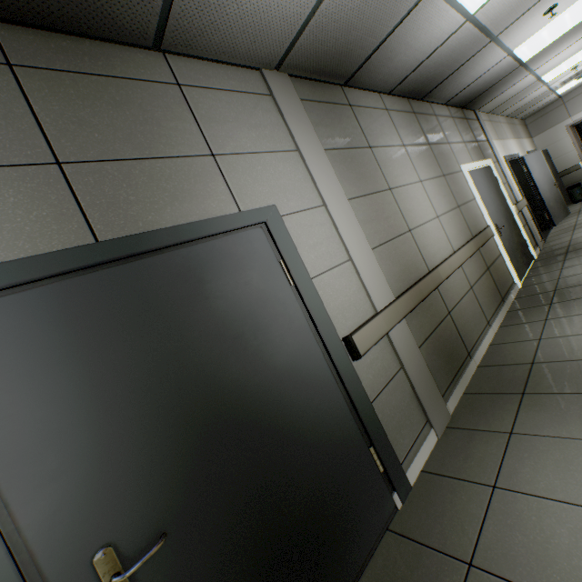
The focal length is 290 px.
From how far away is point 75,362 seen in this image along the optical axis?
115 centimetres

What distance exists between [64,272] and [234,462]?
3.72 ft

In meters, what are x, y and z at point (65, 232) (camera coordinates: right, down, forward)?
(-0.98, -0.25, 1.26)

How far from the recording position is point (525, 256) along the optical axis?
5.42 meters

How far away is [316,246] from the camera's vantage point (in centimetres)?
217

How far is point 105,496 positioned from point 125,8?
2259 mm

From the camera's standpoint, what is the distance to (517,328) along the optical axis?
3.48 m

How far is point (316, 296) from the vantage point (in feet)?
6.55

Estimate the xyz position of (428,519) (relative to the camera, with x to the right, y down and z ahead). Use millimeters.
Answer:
(836, 1388, 1766)

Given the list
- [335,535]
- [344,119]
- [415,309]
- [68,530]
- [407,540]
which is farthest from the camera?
[344,119]

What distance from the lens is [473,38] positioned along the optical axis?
11.0 feet

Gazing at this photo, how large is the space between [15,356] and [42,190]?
703mm

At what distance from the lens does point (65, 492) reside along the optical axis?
1.03 m

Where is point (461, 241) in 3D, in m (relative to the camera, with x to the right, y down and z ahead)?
(2.26, -0.66, 3.85)

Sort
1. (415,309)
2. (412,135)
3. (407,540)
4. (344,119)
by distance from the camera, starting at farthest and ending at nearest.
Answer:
(412,135) → (344,119) → (415,309) → (407,540)

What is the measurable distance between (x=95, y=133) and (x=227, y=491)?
1.84 m

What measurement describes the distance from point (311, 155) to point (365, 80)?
153 cm

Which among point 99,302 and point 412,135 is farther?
point 412,135

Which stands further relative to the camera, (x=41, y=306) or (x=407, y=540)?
(x=407, y=540)

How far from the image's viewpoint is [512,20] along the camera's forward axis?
133 inches

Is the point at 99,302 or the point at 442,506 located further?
the point at 442,506

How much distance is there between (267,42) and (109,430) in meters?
2.58

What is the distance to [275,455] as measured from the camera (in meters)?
1.53
